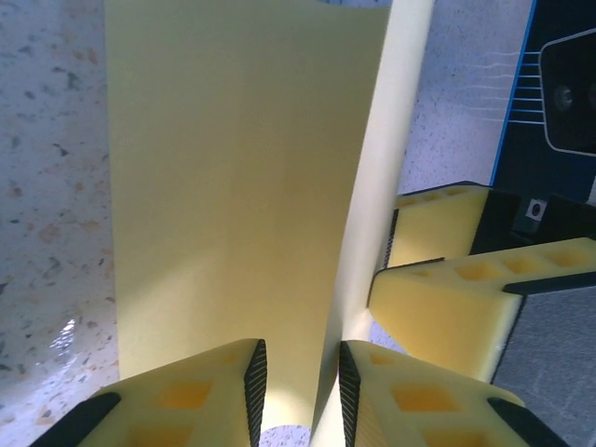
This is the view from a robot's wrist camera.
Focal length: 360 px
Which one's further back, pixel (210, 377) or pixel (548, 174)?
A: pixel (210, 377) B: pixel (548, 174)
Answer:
B
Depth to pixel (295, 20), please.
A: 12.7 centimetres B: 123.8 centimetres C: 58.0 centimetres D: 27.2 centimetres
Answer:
A
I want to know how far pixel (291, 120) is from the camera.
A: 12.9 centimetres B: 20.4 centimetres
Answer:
A
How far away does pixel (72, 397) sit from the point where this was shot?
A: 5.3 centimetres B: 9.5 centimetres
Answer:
B
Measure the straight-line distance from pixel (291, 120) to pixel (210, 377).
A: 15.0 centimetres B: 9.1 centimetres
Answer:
B
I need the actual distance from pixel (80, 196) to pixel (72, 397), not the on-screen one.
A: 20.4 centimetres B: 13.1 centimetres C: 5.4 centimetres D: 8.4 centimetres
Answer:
C
